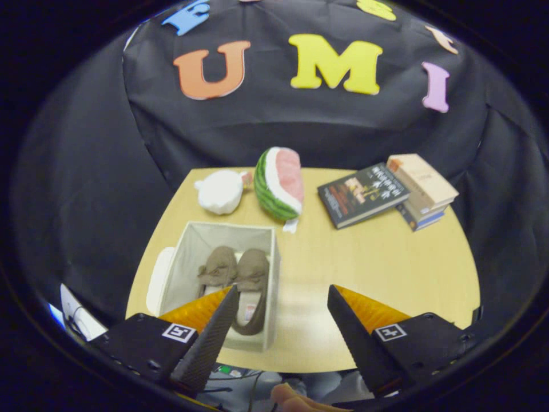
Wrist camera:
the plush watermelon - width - 13.8cm
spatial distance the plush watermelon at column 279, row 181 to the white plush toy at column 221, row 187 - 17.8cm
